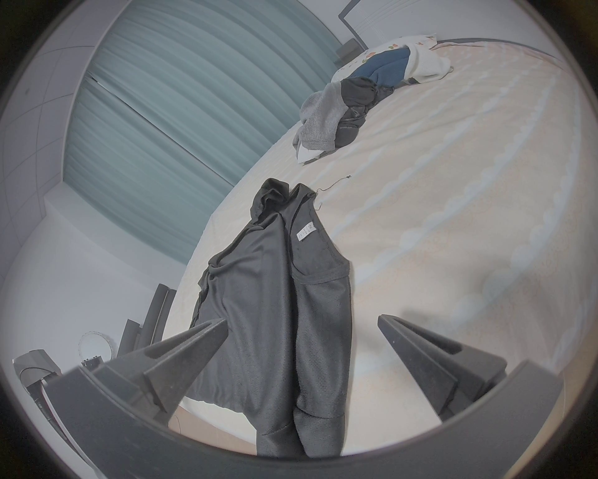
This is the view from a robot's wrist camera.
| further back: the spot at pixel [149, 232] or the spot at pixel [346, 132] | the spot at pixel [149, 232] |
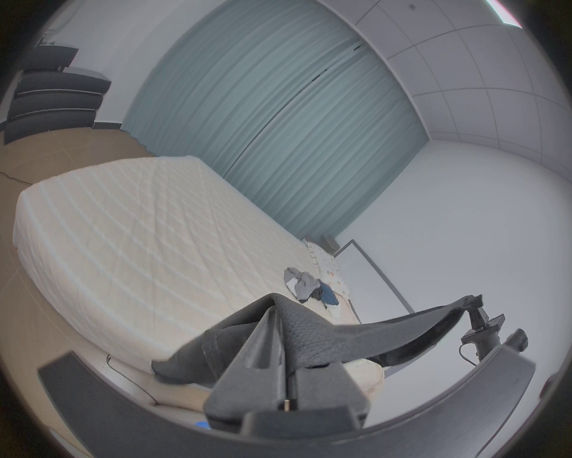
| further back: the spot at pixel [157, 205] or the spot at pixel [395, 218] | the spot at pixel [395, 218] |
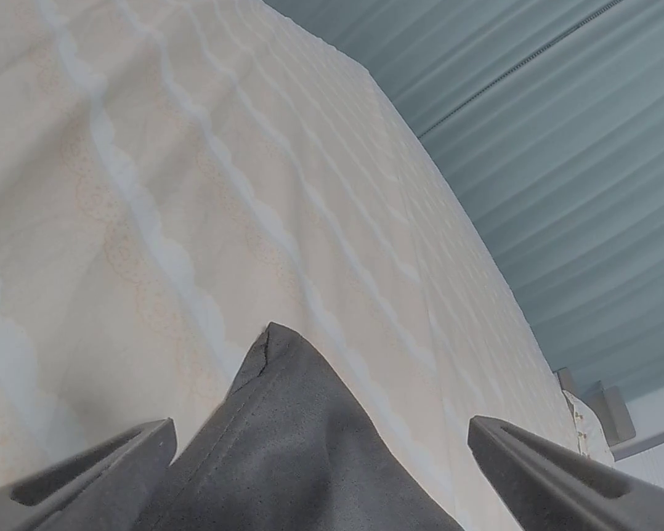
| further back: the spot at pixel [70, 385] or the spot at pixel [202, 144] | the spot at pixel [202, 144] |
